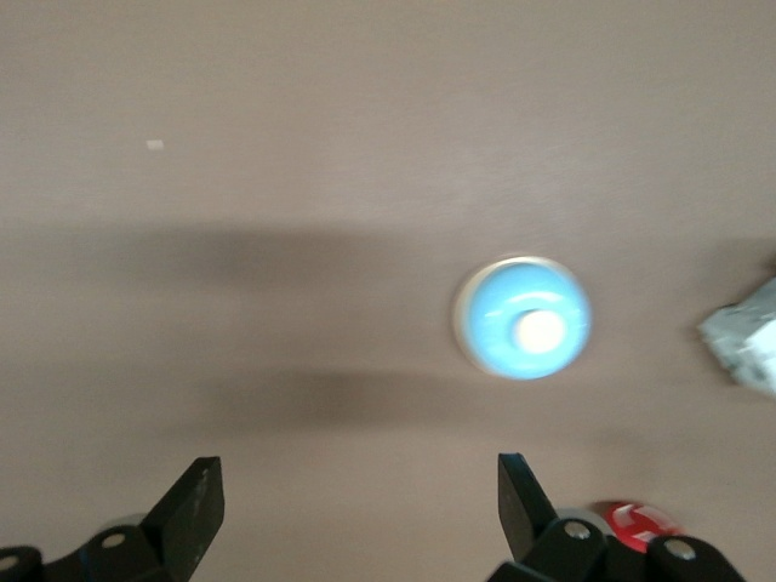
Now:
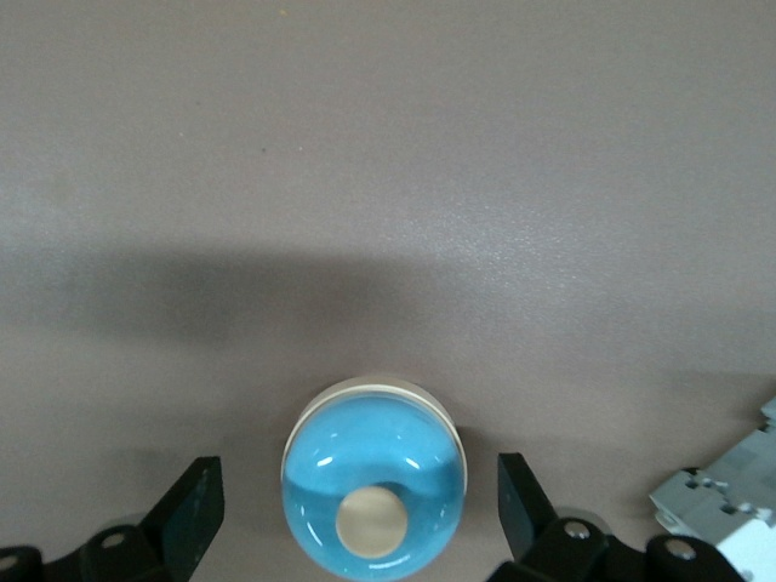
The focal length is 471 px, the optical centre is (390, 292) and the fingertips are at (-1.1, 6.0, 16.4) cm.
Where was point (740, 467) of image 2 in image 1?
[766, 297]
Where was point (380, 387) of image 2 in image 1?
[515, 259]
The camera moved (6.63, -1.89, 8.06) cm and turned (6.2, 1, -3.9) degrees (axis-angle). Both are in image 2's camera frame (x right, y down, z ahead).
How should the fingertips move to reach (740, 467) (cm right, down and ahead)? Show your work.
Match in image 1: (766, 297)
Lens distortion: small
With the camera's turn undone = (766, 297) rotated by (-6.2, -1, 3.9) degrees = (753, 373)
Parallax in y = 373 - 467 = -94 px
Pixels from centre = 373 - 292 = 81 px
Depth = (focal length * move down - pixels from centre * move ahead) / parallax = (471 * (-1.89) - 81 * 8.06) / (-94) = (-890.19 - 652.86) / (-94) = -1543.05 / (-94) = 16.4 cm
Right of the camera ~ 12.3 cm
Down from the camera ~ 6.2 cm
From the fingertips = (right, down, depth) - fingertips = (12.3, 6.2, 16.4) - (-1.1, 6.0, 16.4) = (13.4, 0.2, 0.0) cm
Would closing now pinch that exact spot? no
